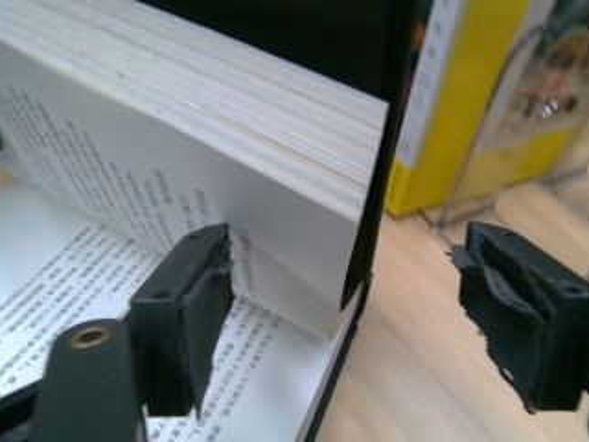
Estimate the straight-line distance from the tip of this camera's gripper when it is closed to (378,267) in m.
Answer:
0.120

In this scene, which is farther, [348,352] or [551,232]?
[551,232]

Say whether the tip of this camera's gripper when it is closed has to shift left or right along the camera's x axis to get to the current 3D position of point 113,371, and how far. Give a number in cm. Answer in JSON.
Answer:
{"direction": "left", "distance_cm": 3.9}

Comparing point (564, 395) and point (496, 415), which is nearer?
point (564, 395)

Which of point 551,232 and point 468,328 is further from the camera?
point 551,232

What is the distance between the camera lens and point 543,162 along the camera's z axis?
0.863ft

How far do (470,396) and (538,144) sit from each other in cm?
16.0

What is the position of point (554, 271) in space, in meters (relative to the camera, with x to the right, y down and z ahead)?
(0.046, 0.009, 0.068)

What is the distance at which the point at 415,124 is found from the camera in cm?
20.0

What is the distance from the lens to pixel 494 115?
0.191m

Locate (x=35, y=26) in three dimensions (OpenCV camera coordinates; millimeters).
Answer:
(-69, -52, 110)

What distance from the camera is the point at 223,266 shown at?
3.39 inches

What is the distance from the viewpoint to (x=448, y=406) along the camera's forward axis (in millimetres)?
175

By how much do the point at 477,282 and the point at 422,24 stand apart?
168 mm

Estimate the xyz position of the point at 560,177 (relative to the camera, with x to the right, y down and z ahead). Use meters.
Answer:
(0.191, -0.031, 0.277)

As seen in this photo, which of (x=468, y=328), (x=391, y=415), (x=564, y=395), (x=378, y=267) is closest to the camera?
(x=564, y=395)

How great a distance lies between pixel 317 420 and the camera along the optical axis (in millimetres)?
168

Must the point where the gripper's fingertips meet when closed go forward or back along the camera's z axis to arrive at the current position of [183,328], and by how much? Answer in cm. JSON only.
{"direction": "back", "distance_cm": 4.7}

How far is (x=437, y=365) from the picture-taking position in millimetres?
187

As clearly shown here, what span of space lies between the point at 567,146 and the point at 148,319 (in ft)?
0.935

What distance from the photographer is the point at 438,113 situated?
19.3cm

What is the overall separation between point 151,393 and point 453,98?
183mm

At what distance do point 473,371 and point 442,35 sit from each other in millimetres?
153

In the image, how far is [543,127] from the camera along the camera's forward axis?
0.228 m

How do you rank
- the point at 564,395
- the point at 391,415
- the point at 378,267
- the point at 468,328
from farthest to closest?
the point at 378,267 > the point at 468,328 > the point at 391,415 > the point at 564,395

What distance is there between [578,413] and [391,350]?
8.6 centimetres

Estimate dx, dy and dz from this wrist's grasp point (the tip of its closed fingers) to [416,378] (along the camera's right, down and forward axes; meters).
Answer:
(0.043, 0.067, 0.071)
